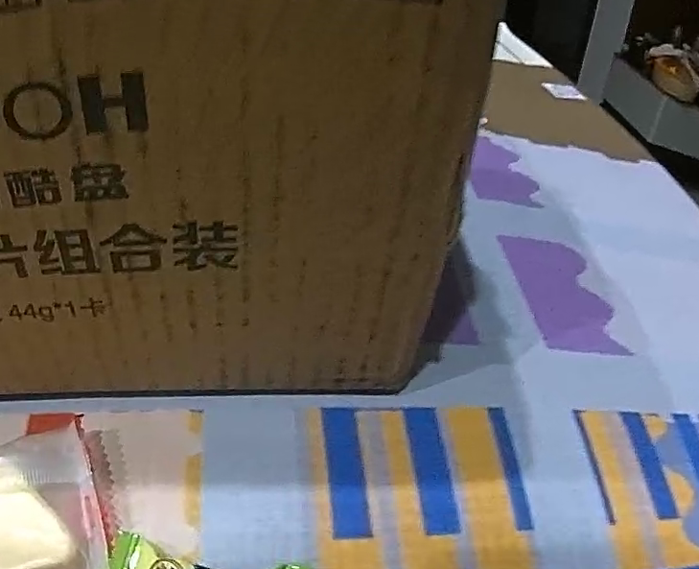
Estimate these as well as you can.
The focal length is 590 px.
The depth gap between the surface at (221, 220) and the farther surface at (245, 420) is 0.04 m.
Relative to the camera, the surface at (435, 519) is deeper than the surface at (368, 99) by 0.04 m.
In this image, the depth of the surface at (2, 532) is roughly 0.11 m.
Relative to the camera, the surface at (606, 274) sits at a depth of 0.24 m.
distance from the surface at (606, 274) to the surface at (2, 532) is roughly 0.23 m
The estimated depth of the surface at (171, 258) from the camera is 0.12 m.
